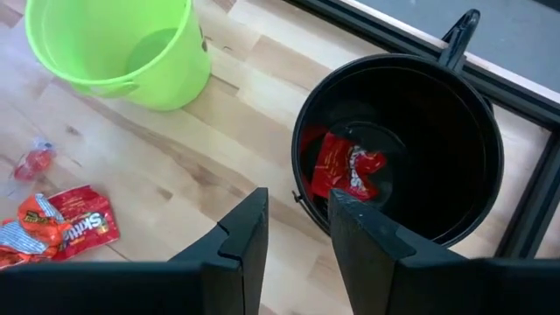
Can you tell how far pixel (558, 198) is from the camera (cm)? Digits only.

27.7

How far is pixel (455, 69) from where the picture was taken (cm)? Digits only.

29.8

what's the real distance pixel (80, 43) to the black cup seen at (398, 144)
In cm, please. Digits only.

35.1

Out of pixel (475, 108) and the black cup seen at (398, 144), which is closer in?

pixel (475, 108)

